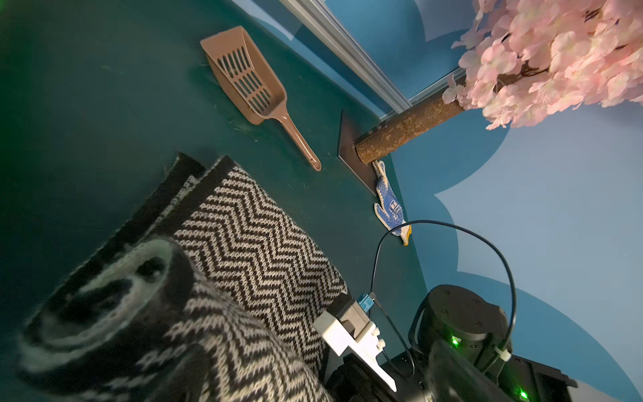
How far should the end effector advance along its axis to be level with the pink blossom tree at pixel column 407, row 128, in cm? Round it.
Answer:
37 cm.
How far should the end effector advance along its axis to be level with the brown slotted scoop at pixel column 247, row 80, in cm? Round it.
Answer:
26 cm.
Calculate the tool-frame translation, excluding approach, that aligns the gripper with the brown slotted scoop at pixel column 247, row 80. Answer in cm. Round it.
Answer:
Left: 9 cm; up: 10 cm.
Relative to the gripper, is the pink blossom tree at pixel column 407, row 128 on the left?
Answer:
No.
